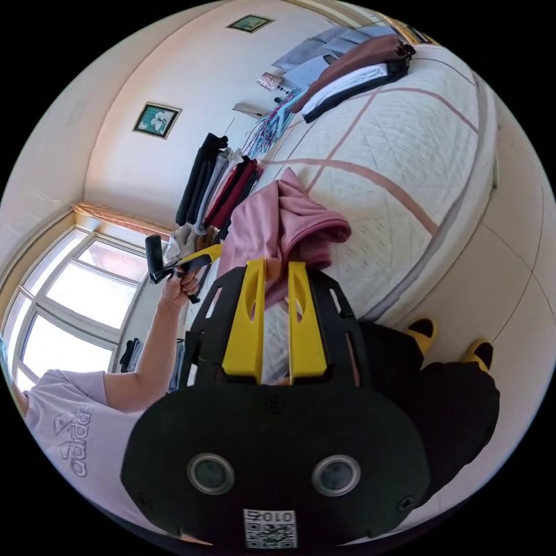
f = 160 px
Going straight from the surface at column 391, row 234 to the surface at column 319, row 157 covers 14.9 cm.
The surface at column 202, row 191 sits 42.3 cm from the camera.
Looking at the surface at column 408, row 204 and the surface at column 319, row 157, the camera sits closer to the surface at column 408, row 204.
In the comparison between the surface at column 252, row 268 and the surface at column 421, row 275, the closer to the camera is the surface at column 252, row 268.
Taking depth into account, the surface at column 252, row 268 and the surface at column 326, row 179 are 13.8 cm apart.
